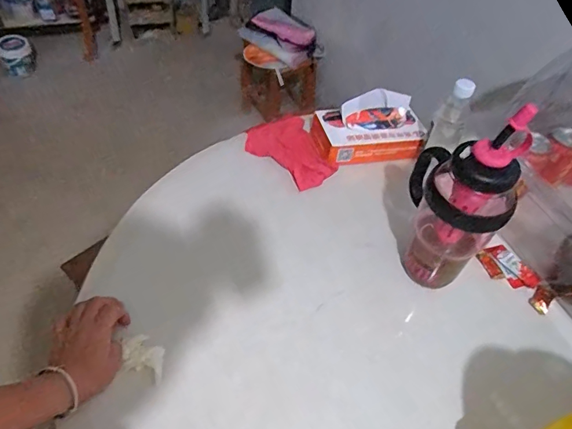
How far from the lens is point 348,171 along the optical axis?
0.821 meters

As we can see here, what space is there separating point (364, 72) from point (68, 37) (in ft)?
5.474

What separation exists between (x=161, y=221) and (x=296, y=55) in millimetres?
1236

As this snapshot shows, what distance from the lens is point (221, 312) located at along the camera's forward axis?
2.093ft

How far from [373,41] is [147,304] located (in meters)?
1.384

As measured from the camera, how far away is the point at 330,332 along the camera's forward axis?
2.061 feet

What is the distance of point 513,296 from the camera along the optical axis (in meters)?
0.657

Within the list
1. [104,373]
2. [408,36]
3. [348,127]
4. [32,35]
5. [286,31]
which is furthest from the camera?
[32,35]

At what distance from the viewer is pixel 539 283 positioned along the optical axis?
669 mm

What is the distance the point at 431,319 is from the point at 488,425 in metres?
0.152

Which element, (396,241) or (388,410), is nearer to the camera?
(388,410)

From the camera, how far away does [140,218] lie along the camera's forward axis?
715 mm

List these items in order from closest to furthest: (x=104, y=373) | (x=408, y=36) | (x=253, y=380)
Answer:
(x=104, y=373) → (x=253, y=380) → (x=408, y=36)

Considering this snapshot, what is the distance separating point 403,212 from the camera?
77.6cm

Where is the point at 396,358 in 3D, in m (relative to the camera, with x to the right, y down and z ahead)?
(0.152, 0.197, 0.609)

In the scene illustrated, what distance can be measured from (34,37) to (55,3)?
21.9 cm

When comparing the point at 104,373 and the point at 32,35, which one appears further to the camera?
the point at 32,35

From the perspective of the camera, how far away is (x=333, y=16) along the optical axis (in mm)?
1648

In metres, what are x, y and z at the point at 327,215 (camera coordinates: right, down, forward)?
(0.071, 0.002, 0.750)

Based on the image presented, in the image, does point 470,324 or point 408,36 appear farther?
point 408,36

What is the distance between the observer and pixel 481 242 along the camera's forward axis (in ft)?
1.928

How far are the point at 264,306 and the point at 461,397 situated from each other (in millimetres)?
283

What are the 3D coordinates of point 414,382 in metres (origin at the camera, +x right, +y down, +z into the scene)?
(0.169, 0.222, 0.588)
